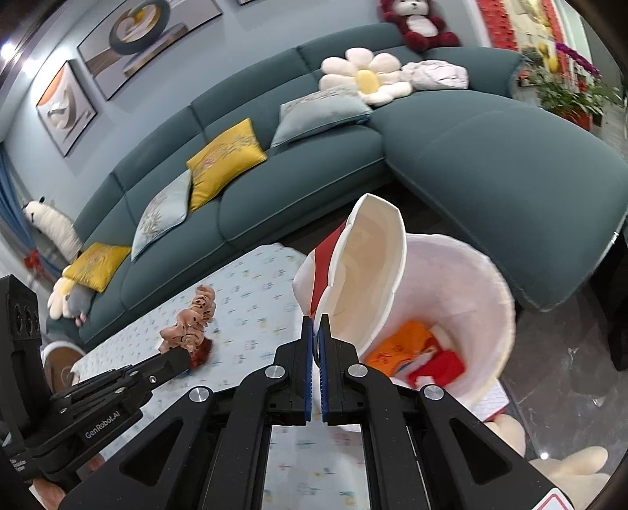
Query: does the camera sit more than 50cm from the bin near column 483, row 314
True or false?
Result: false
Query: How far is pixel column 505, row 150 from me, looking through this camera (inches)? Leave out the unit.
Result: 16.2
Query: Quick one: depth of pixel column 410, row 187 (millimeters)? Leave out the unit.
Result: 715
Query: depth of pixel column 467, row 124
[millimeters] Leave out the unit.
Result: 532
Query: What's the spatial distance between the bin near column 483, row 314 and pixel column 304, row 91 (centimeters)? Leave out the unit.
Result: 134.8
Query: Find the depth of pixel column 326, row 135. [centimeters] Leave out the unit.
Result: 87.1
